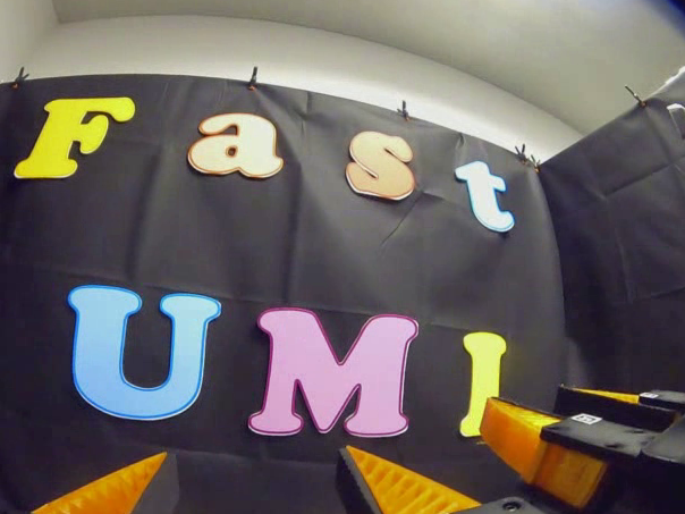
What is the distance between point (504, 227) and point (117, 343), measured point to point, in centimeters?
110.1

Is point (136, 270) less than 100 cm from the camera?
Yep.

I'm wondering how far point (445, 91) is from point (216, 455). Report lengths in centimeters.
213.6

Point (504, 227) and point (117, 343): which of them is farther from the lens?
point (504, 227)

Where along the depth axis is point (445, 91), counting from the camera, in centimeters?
181.9

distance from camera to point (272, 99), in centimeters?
92.2

